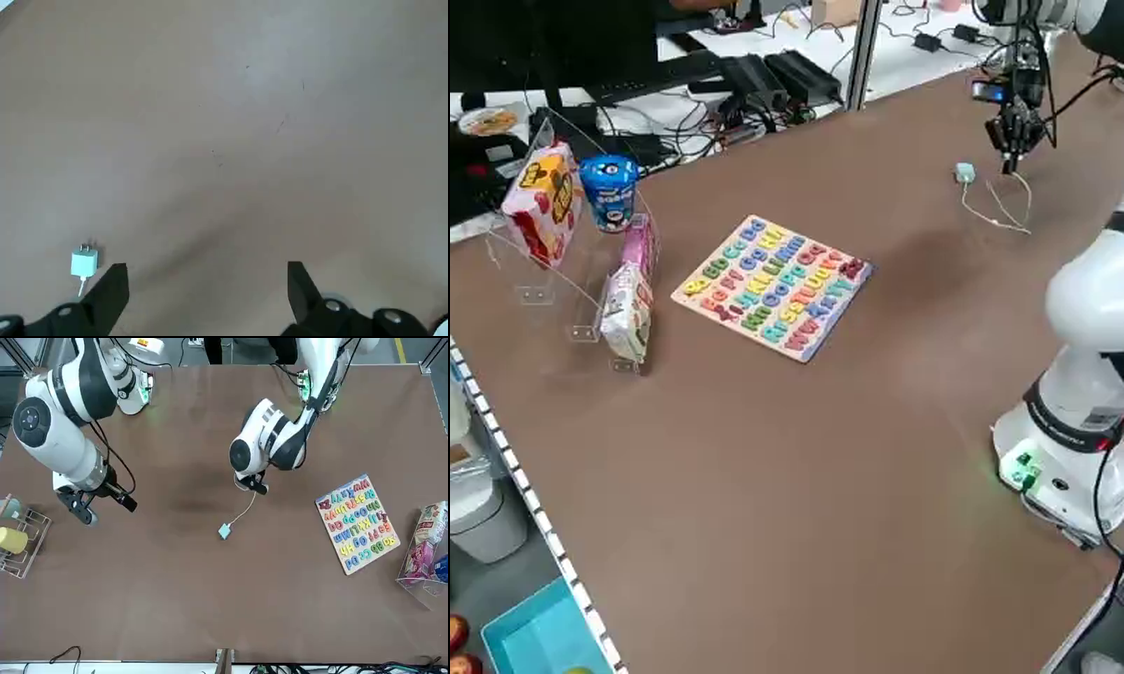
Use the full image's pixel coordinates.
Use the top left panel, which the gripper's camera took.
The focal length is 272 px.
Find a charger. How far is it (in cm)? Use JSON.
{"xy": [83, 263], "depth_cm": 50.1}
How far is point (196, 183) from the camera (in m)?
0.497
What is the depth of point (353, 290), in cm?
53.7
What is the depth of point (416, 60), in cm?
44.9
